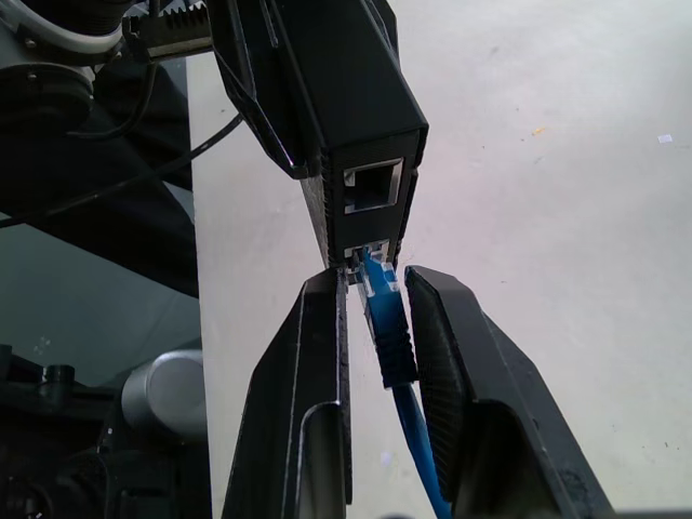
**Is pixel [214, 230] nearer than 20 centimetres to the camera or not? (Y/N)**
N

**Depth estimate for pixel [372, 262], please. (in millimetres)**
Roughly 106 millimetres.

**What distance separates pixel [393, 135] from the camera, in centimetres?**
Approximately 7.5 centimetres.

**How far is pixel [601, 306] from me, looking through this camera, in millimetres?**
It's 198 millimetres away.

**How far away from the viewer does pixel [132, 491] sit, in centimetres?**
About 33.1 centimetres.

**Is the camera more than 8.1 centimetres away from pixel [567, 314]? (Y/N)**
Y

